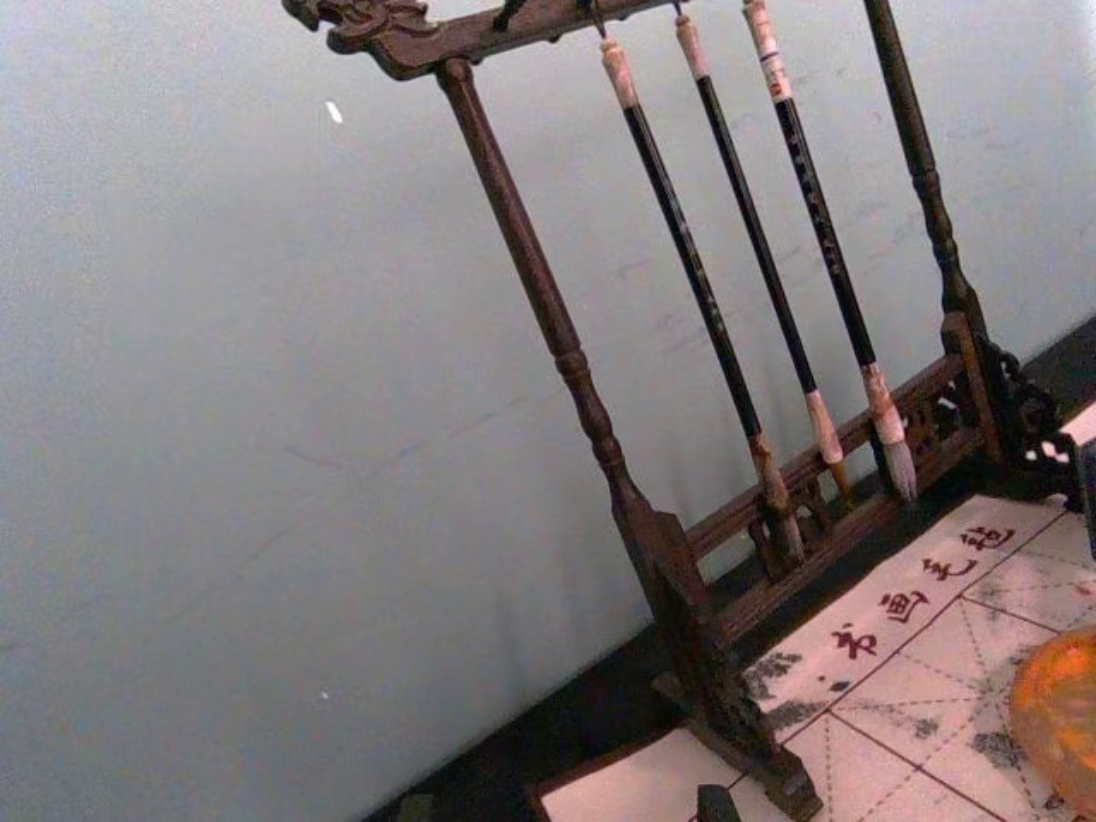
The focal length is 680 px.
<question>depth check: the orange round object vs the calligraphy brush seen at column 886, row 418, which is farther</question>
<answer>the calligraphy brush</answer>
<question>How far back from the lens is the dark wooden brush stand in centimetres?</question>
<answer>33.2cm</answer>
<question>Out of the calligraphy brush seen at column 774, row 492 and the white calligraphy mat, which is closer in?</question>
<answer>the white calligraphy mat</answer>
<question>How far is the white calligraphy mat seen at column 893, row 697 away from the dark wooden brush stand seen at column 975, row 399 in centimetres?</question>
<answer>16.8cm</answer>
